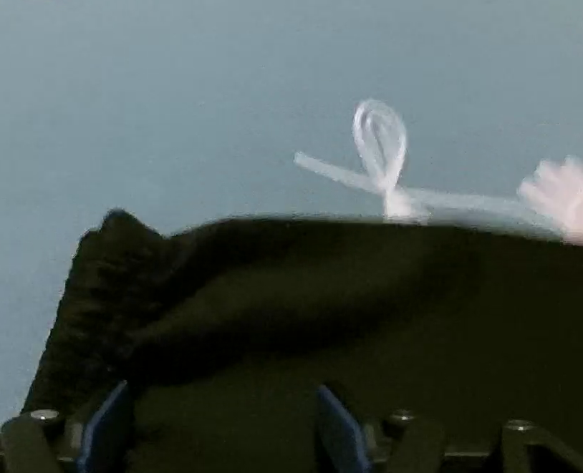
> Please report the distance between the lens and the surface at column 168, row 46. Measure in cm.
It's roughly 31.8 centimeters from the lens.
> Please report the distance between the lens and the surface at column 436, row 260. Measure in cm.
It's roughly 19.1 centimeters from the lens.
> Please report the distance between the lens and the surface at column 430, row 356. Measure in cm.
It's roughly 17.3 centimeters from the lens.
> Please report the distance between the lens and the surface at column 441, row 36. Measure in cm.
It's roughly 35.5 centimeters from the lens.
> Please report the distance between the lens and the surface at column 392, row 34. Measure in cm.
It's roughly 34.8 centimeters from the lens.
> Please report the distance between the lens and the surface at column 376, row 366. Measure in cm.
It's roughly 16.9 centimeters from the lens.
